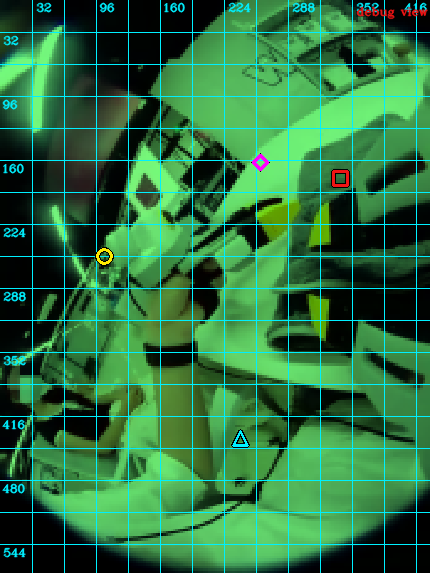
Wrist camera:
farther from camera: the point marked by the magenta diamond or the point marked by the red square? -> point marked by the magenta diamond
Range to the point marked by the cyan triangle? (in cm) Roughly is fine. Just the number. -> 69
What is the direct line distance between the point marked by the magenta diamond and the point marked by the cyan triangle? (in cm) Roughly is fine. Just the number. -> 129
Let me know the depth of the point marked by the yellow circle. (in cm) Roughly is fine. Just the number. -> 475
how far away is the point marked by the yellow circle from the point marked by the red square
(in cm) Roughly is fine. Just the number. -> 585
